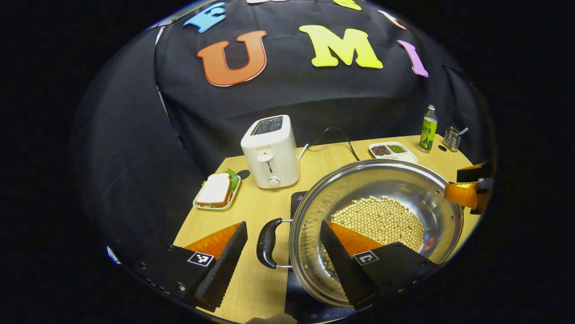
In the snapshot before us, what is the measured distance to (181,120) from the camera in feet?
1.742

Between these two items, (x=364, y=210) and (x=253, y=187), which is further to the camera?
(x=253, y=187)

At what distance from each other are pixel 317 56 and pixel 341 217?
62.7 cm

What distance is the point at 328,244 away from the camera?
115mm

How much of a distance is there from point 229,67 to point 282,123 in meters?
0.396

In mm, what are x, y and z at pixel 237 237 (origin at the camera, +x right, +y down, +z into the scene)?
(-45, 79, 112)

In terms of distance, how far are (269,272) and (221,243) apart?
178mm

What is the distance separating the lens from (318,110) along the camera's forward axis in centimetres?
54.4

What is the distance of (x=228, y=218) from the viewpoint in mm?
311

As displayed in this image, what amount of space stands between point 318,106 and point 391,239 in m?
0.556

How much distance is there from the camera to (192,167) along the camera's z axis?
618 mm

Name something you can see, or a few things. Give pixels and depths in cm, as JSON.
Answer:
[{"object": "toaster", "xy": [271, 150], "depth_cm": 31.3}, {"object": "pot", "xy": [404, 189], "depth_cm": 18.7}]

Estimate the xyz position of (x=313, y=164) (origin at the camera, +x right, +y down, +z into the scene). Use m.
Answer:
(0.090, 0.005, 0.463)

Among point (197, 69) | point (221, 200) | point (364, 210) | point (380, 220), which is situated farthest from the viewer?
point (197, 69)

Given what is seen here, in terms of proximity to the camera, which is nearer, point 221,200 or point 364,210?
point 364,210

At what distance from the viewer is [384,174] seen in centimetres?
20.1

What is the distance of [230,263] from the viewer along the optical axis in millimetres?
79

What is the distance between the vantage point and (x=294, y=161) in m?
0.357
